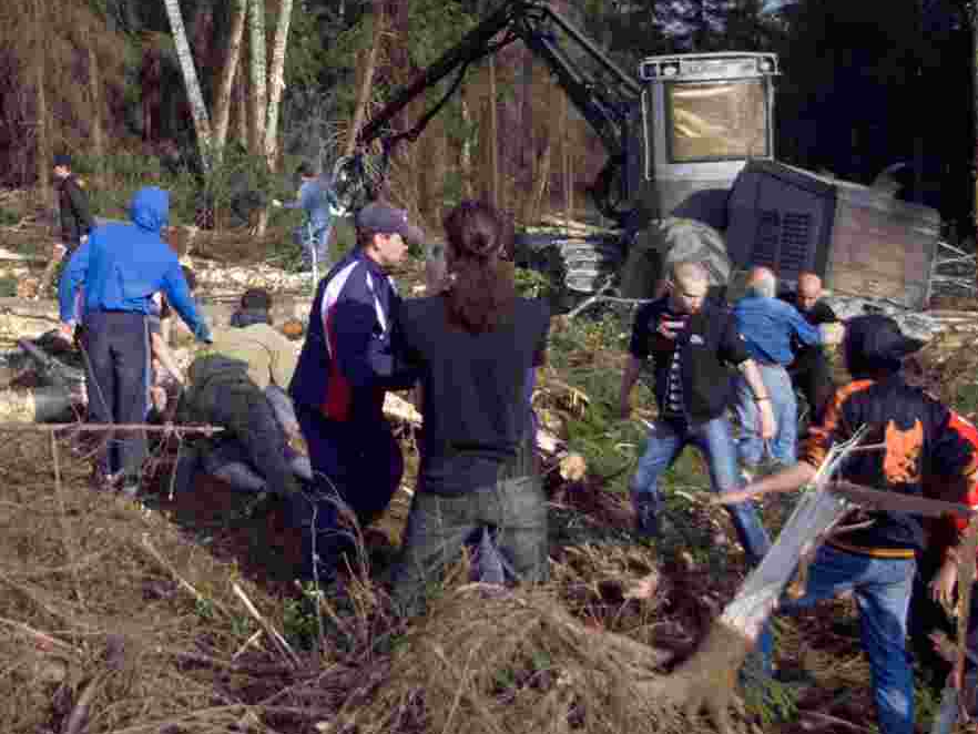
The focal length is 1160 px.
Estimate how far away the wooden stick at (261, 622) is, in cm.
408.6
